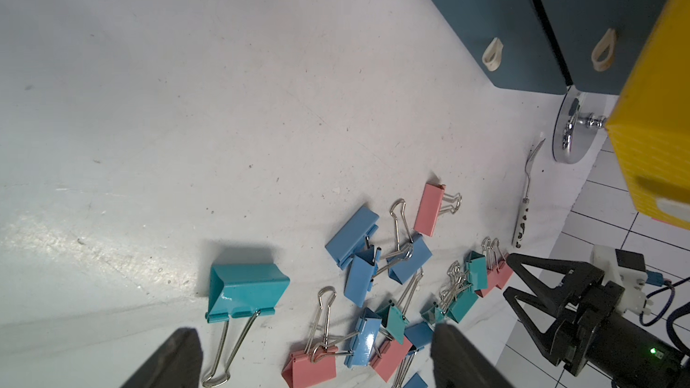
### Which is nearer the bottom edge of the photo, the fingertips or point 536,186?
the fingertips

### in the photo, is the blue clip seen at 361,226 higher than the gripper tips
yes

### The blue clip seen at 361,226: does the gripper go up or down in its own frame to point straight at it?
down

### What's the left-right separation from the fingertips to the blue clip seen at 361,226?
4.8 cm to the right

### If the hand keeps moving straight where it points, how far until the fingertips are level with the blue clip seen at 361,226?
~15.8 cm

